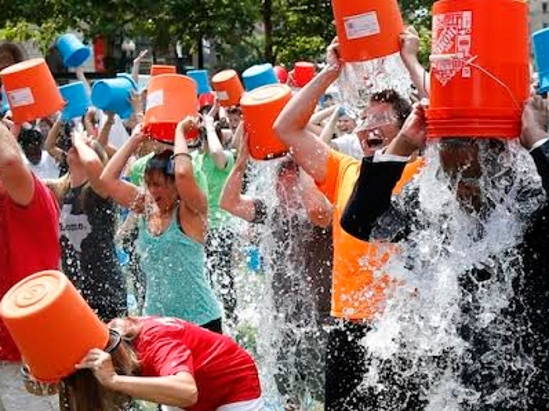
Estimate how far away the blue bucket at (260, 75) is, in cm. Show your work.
Opposite edges: (241, 80), (276, 71)
Actual size ≈ 27.0 cm
Size in pixels = √((276 − 241)² + (80 − 71)²) = 36 px
Focal length ≈ 1040 px
Depth = focal length × actual size / size in pixels = 1040 × 27.0 / 36 = 780.0 cm
